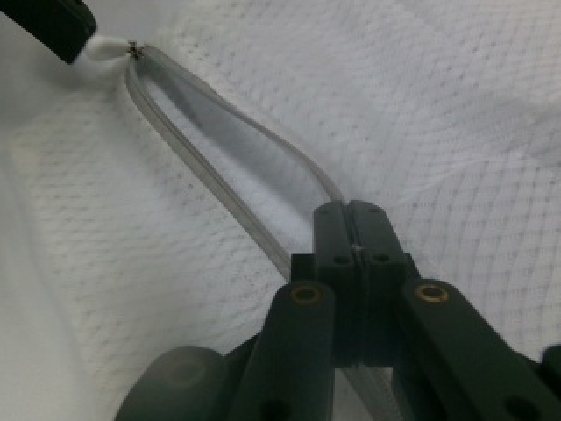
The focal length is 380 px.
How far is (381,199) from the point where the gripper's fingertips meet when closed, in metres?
0.031

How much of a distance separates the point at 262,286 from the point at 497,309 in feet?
0.241

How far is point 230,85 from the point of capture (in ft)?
0.550

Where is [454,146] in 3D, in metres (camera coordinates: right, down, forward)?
(0.065, -0.024, 0.137)

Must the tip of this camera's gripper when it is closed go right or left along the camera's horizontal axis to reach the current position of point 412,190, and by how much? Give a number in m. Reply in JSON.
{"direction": "right", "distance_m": 0.029}

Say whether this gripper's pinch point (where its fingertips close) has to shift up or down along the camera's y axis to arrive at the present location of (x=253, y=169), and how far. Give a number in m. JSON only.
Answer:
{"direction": "up", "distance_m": 0.024}

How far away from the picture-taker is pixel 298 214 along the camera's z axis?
0.122m

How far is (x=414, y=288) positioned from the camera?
0.071 metres

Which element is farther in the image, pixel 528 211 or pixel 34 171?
pixel 34 171

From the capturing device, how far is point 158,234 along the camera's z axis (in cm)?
14.8

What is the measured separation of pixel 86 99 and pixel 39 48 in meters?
0.056

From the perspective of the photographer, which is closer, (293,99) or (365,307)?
(365,307)

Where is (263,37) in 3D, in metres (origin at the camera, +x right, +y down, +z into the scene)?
(-0.007, -0.080, 0.177)

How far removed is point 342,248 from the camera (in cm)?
8.4

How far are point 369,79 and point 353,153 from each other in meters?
0.037

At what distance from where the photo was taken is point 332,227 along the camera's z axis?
93 mm

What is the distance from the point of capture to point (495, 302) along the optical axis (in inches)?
4.42

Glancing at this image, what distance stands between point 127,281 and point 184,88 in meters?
0.086

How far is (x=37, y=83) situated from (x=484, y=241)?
8.52 inches

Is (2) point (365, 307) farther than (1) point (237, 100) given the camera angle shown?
No

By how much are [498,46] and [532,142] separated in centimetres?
4.9

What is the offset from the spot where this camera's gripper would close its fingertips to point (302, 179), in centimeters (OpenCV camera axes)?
(-1.1, -1.9, 1.9)

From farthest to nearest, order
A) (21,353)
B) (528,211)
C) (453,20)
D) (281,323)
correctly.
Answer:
(453,20)
(21,353)
(528,211)
(281,323)

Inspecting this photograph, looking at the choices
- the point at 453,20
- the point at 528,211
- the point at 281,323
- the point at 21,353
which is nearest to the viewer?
the point at 281,323

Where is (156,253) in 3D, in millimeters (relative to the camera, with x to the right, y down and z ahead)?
(-45, 16, 144)

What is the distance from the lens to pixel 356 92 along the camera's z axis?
0.155 m

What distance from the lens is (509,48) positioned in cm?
15.1
